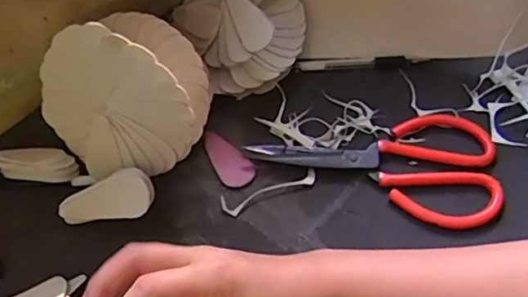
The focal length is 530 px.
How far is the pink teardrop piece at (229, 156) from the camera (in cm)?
46.8
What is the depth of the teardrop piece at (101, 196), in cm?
41.2
